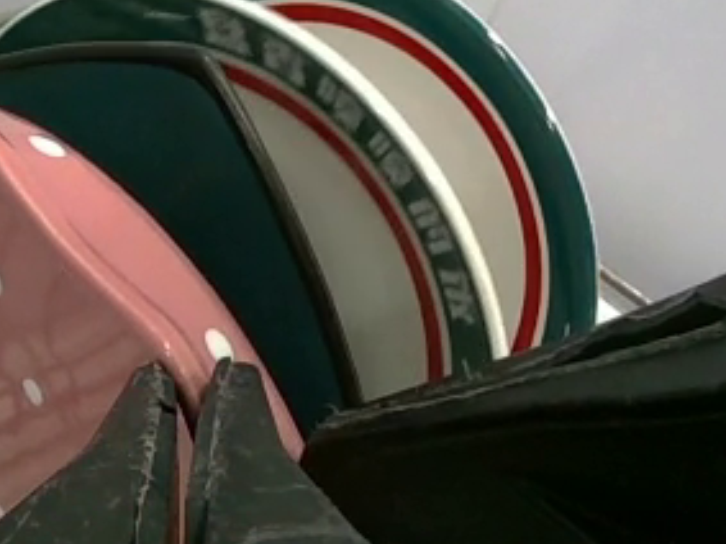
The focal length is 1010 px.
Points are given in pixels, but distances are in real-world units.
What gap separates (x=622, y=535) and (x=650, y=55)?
520 mm

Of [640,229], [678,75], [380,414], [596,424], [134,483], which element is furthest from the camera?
[640,229]

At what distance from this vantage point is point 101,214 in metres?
0.15

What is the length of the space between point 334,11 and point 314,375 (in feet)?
0.42

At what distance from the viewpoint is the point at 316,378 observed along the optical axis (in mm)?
205

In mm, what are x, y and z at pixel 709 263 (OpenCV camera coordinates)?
(204, -5, 628)

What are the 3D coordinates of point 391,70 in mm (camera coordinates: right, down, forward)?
(7, -57, 289)

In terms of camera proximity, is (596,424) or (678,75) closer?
(596,424)

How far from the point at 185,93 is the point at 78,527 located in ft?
0.43

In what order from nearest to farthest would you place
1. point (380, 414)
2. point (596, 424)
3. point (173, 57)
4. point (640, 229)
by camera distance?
1. point (596, 424)
2. point (380, 414)
3. point (173, 57)
4. point (640, 229)

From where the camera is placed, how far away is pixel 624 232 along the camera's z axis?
25.65 inches

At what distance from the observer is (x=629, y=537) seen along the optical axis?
124 mm

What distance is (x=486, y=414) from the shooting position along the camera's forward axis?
5.21 inches

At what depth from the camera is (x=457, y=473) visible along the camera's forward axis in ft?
0.44

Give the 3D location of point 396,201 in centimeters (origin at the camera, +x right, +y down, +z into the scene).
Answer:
(0.7, -1.6, 22.8)

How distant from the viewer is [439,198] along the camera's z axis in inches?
8.71

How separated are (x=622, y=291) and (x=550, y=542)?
52.5 cm

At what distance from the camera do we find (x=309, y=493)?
0.09 meters

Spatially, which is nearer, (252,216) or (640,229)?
(252,216)

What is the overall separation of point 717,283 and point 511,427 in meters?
0.03

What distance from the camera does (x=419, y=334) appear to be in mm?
239
